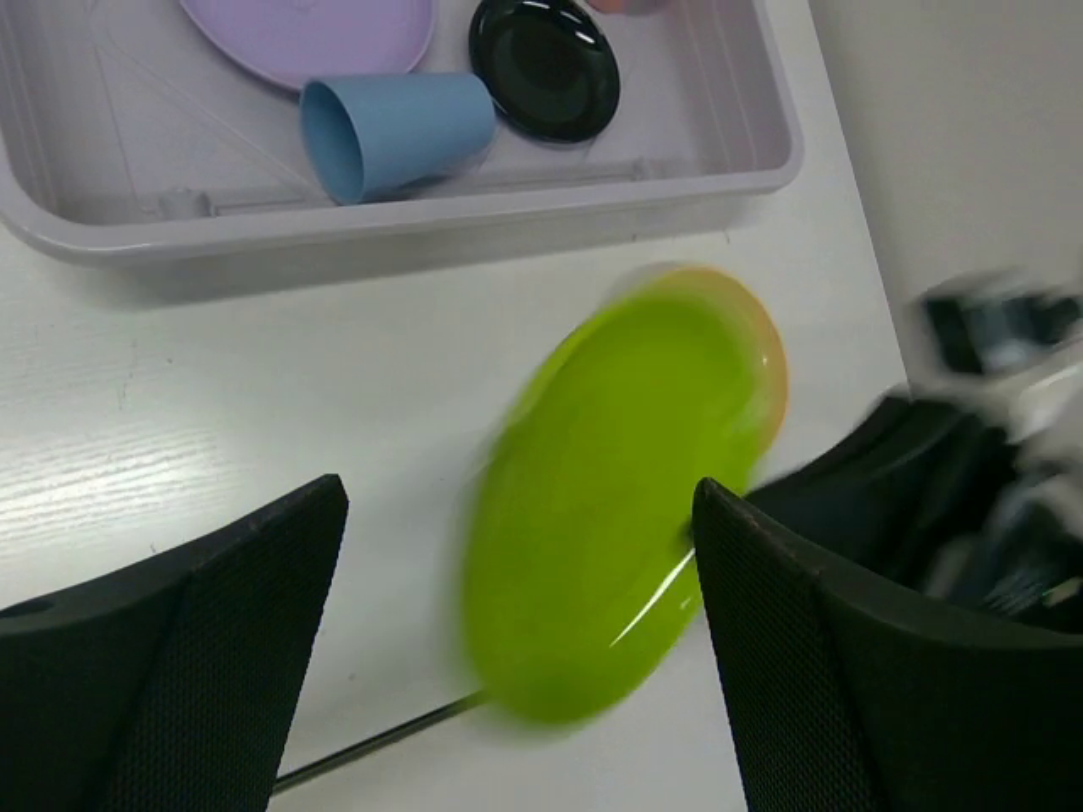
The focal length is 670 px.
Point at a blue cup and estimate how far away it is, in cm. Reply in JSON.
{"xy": [381, 134], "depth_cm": 45.1}
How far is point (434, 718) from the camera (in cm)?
49.2
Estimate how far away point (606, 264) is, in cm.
61.8
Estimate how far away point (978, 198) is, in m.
0.710
